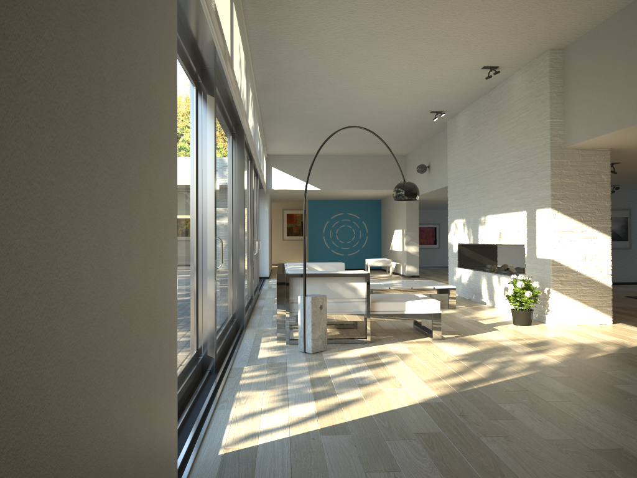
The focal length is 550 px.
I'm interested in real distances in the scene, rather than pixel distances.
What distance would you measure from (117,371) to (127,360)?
9cm

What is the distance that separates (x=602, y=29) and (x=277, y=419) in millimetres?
4851

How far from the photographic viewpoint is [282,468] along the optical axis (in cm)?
230

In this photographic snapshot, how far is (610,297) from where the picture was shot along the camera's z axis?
20.0ft

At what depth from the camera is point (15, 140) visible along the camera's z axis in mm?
813

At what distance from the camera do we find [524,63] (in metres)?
6.62

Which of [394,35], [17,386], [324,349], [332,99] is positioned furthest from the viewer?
[332,99]

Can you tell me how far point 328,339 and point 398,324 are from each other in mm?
1376

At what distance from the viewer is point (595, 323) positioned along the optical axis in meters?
6.08

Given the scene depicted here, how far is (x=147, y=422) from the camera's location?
63.3 inches

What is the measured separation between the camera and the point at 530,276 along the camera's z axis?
6.03 meters

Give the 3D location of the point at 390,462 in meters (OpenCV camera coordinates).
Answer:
(0.31, 0.98, 2.35)

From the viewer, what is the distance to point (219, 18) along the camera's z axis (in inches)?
131

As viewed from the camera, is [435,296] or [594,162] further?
[435,296]

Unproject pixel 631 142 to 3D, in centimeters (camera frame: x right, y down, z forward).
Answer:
(329, -93, 579)

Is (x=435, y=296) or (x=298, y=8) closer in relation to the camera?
(x=298, y=8)

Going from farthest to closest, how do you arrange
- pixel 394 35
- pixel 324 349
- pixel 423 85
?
1. pixel 423 85
2. pixel 394 35
3. pixel 324 349

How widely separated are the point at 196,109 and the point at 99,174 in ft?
9.65

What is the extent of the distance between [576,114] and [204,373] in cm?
459

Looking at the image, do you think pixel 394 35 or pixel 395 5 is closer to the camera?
pixel 395 5

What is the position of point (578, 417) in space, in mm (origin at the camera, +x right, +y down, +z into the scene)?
(1380, 985, 2923)

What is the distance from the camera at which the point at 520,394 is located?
336cm

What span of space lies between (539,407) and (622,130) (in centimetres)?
321
